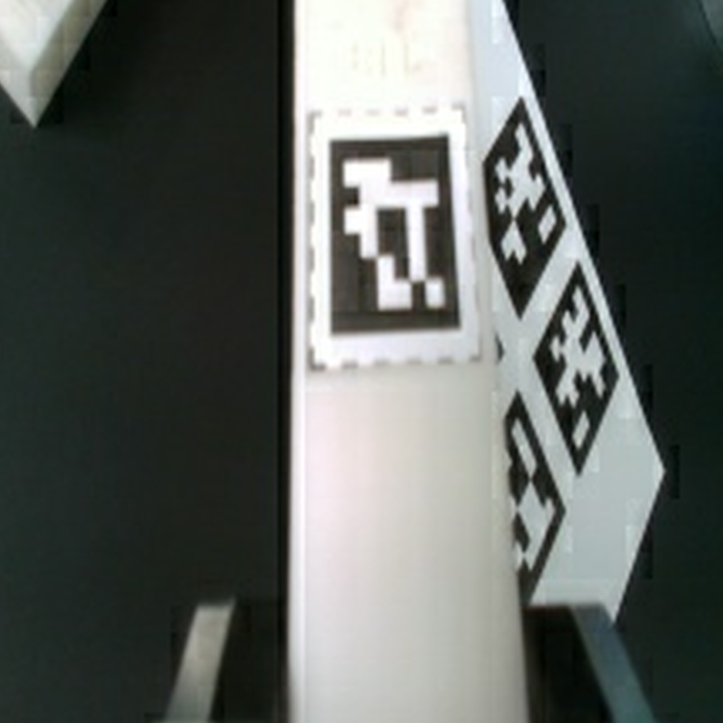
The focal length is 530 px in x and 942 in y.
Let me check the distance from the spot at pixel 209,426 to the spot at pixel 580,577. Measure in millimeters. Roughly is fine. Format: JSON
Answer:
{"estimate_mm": 201}
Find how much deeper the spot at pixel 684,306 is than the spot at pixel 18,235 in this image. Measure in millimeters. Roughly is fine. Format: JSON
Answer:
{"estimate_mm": 173}
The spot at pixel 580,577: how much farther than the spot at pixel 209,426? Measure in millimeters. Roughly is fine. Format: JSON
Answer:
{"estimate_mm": 89}
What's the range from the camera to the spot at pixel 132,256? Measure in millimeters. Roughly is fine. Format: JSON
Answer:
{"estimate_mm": 185}
